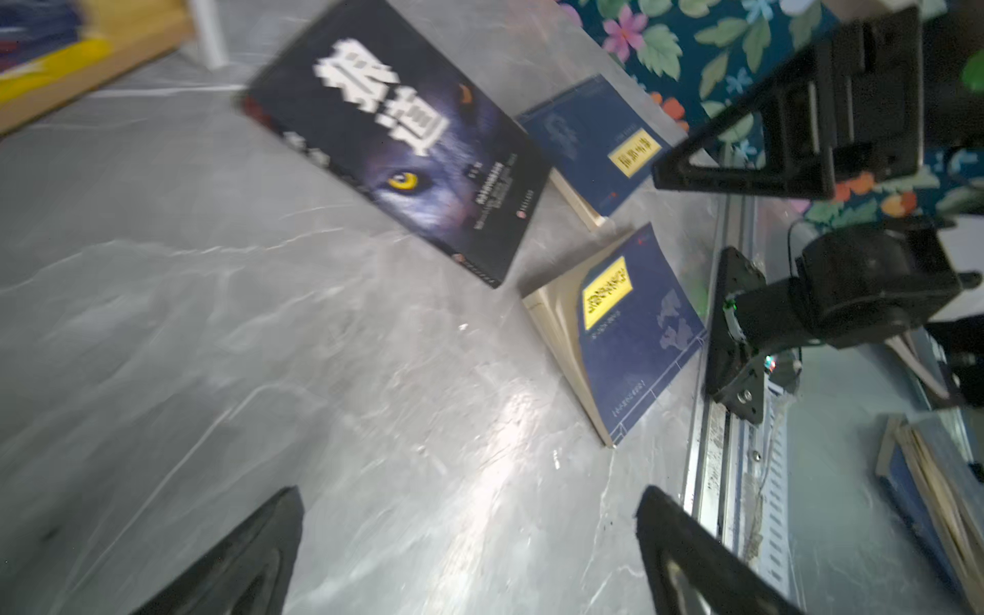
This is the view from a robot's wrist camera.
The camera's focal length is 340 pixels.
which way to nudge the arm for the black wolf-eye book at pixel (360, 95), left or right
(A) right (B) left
(B)
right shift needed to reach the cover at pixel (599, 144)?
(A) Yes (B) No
(A)
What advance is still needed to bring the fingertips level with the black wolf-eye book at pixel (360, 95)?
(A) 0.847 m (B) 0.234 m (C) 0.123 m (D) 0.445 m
(B)
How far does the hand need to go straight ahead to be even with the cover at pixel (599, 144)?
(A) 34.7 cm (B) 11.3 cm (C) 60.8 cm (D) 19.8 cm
(A)
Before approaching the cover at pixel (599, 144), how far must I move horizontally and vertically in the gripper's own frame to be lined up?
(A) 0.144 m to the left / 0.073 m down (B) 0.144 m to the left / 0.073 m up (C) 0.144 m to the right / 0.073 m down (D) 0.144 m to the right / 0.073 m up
(D)
